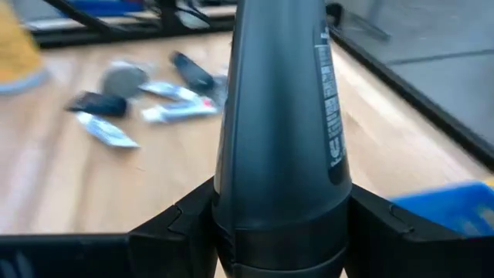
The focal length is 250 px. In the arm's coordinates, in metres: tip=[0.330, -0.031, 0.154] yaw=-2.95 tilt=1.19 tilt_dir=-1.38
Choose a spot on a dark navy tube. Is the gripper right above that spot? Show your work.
Dark navy tube: pixel (282, 116)
Where the gripper would land: (272, 182)
Gap right in the image ≈ -0.002 m
Gap up in the image ≈ -0.015 m, after correcting for the viewing angle (in raw pixels, the point is above the landing spot)
Image right, in the arm's axes = (cos(yaw), sin(yaw)) = (cos(-2.95), sin(-2.95)) = (-0.982, -0.190)
Image up, in the arm's axes = (-sin(yaw), cos(yaw)) = (0.190, -0.982)
Move = gap right × image right + gap up × image up = -0.002 × (-0.982, -0.190) + (-0.015) × (0.190, -0.982) = (-0.001, 0.015) m
Target = tip + move = (0.330, -0.031) + (-0.001, 0.015) = (0.329, -0.016) m
Distance to move = √((-0.001)² + 0.015²) = 0.015 m
Lined up (within 0.02 m)? 0.015 < 0.02, so yes
